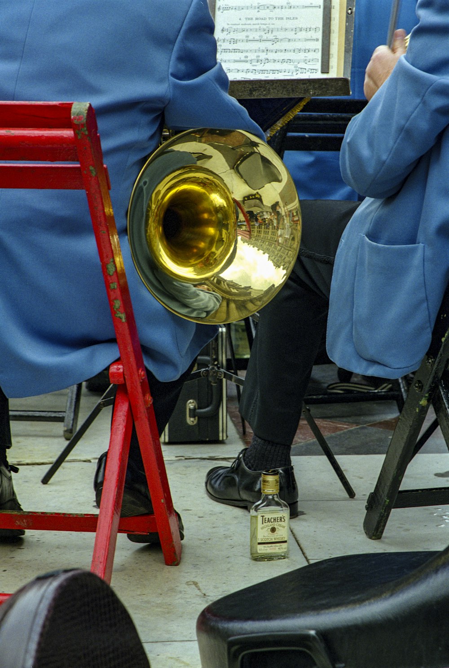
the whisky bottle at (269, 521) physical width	0.07 m.
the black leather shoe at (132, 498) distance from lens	1.99 m.
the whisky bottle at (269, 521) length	0.16 m.
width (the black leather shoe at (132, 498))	0.09 m.
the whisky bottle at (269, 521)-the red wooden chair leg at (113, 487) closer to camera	The red wooden chair leg.
